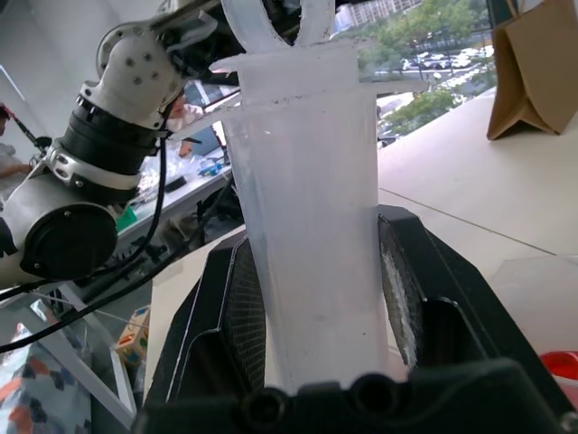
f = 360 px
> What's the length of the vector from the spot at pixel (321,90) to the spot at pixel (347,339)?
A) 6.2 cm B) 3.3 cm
A
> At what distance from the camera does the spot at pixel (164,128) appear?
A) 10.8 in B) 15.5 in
A
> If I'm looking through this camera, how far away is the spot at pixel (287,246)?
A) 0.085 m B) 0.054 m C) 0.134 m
A
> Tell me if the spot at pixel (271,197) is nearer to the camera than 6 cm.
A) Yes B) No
B
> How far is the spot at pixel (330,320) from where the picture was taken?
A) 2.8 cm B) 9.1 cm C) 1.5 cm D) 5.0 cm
B
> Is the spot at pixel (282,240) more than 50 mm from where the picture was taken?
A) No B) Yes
B
